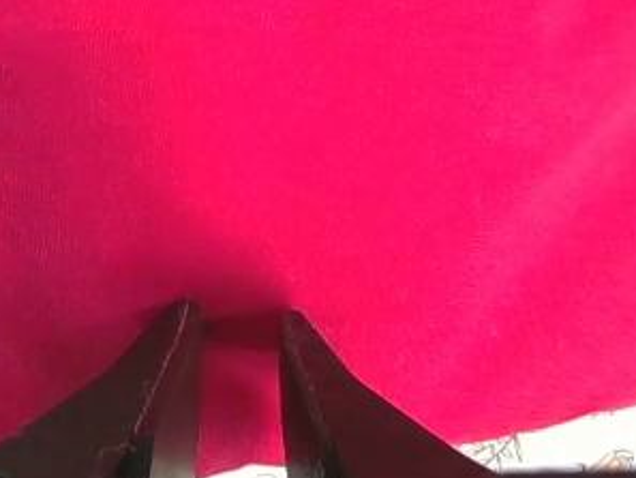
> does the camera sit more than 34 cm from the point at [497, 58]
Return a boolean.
false
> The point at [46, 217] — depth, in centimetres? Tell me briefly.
Somewhere near 12.4 cm.
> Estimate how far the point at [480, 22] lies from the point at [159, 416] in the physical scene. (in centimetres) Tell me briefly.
Close to 8.2 cm.
